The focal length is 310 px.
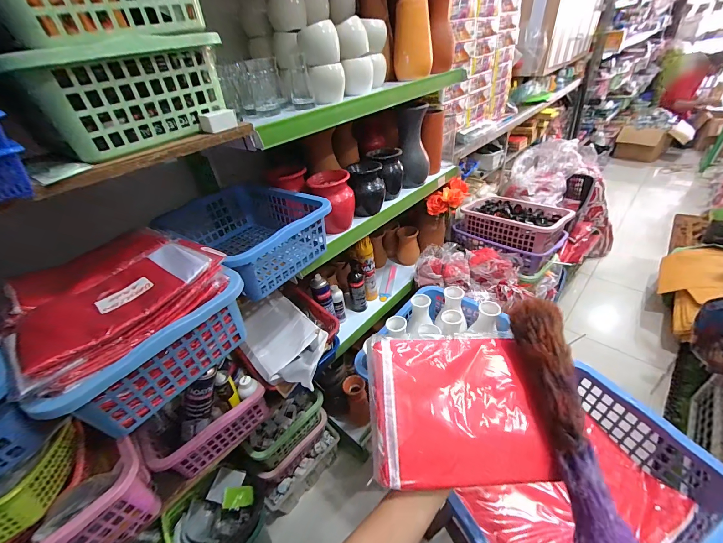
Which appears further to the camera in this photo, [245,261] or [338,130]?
[338,130]

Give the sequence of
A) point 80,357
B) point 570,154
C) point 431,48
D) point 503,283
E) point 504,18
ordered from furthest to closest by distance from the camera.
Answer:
1. point 570,154
2. point 504,18
3. point 503,283
4. point 431,48
5. point 80,357

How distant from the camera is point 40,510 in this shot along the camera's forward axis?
0.518 meters

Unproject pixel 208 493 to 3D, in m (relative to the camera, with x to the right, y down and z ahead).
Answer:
(-0.476, 0.688, 0.954)

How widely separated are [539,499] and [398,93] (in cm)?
107.5

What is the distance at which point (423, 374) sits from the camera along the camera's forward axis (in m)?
0.421

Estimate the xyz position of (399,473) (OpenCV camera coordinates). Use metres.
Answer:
(0.047, 0.250, 0.381)

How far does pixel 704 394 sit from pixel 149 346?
2.072 metres

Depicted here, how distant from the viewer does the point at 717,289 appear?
1.573m

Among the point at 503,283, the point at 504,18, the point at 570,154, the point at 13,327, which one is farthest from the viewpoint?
the point at 570,154

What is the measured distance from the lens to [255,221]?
1044 mm

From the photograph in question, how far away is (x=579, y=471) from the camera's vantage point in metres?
0.359

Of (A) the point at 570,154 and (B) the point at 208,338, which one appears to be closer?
(B) the point at 208,338

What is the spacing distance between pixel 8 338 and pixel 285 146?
779 millimetres

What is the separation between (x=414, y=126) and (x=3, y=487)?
128.1 cm

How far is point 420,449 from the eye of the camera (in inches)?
15.44

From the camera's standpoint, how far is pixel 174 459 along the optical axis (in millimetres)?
732

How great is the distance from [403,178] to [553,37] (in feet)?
5.014

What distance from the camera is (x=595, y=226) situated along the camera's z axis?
6.686 feet

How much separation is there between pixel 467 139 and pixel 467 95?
0.661 ft

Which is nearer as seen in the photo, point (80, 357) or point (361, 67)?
point (80, 357)

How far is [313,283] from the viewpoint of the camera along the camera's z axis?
103.4 cm

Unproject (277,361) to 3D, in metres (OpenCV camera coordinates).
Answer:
(-0.233, 0.249, 0.850)
